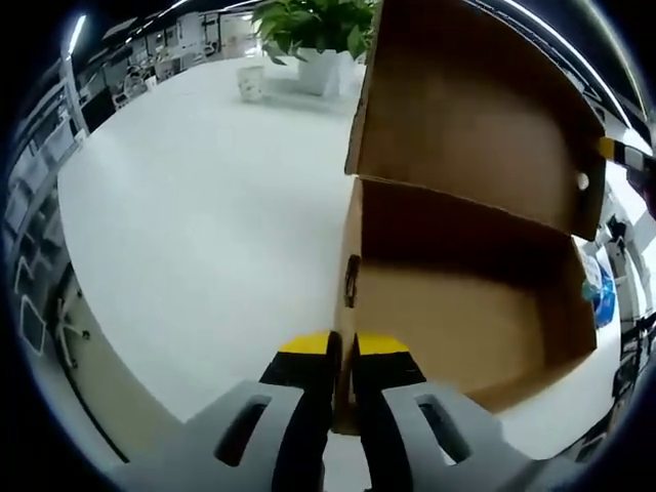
Estimate how far from the lens the point at (311, 96) is.
A: 81 cm
B: 44 cm
B
The point at (221, 101) and the white worktop at pixel (195, 235): which one is nearer to the camera?
A: the point at (221, 101)
B: the white worktop at pixel (195, 235)
B
How much further from the camera does the point at (164, 200) appear to be than the point at (408, 203)?
A: 11 cm
B: 7 cm
C: 5 cm
B
From the camera's point of view, how much farther is the point at (230, 183) than the point at (261, 257)?
A: 13 cm
B: 21 cm
C: 8 cm
D: 5 cm
D
what depth is the point at (313, 350) at
A: 9 cm
B: 13 cm
A
What is the true 3D distance from the white worktop at pixel (195, 235) to the point at (313, 350)?
A: 43 cm
B: 20 cm
C: 9 cm
D: 94 cm
B
Calculate the distance from the point at (408, 203) to the point at (221, 101).
A: 31 cm
B: 55 cm
B
